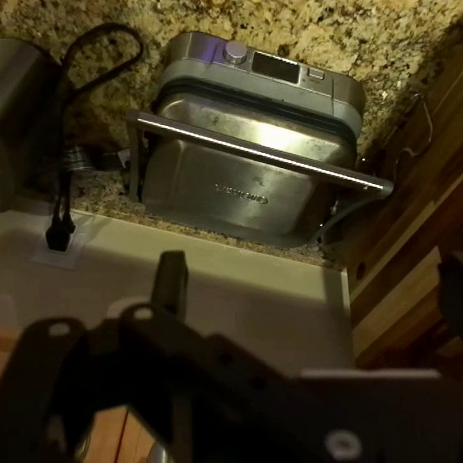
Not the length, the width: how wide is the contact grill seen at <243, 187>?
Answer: My estimate is 31.3 centimeters.
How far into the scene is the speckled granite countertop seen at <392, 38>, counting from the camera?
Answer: It's about 64.4 centimeters away.
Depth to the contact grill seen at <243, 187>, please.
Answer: 67.0 centimeters from the camera.
